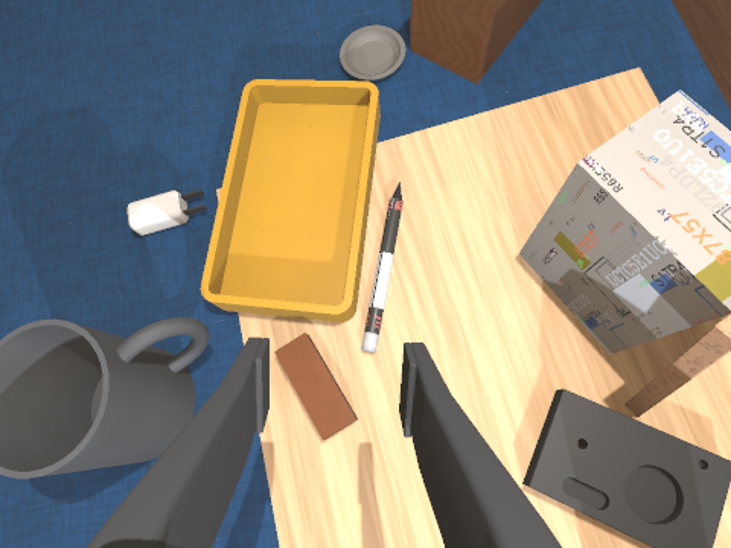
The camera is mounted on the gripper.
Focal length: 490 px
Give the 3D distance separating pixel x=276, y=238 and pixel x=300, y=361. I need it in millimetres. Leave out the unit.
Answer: 91
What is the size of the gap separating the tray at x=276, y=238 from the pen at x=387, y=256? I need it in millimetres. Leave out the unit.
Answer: 9
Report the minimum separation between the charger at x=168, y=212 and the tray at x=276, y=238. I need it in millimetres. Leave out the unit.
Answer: 17
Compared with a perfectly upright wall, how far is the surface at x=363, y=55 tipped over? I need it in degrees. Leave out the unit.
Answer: 89
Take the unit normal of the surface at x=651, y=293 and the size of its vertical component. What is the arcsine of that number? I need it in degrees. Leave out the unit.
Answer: 0
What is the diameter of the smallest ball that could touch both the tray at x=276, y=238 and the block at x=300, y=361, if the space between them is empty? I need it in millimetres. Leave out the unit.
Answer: 11
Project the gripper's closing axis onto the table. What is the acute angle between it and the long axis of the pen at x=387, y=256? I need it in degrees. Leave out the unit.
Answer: 80
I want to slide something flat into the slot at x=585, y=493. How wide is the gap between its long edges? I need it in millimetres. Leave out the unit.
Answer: 10
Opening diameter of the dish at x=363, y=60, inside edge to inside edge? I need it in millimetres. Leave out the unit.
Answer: 43
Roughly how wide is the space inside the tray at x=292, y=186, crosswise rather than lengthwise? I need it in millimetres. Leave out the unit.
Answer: 90
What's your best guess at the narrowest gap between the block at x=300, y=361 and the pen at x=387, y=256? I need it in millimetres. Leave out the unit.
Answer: 25
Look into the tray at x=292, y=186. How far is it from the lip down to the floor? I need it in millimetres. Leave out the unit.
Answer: 21
